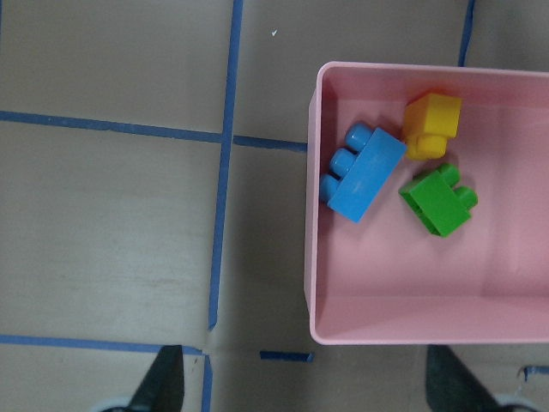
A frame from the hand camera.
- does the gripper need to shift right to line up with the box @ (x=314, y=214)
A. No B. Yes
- B
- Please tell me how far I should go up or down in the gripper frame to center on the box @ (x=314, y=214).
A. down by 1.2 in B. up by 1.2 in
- B
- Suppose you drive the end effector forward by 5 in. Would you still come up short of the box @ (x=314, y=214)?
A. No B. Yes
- B
